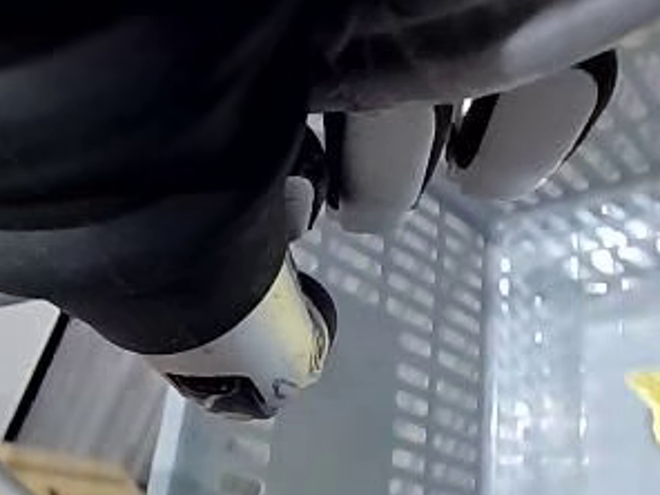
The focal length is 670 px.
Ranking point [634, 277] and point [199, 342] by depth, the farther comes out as point [634, 277].
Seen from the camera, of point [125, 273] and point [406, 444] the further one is point [406, 444].
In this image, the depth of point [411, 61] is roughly 73 mm.
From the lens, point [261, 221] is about 72 mm away.
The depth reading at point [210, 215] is 66 mm.
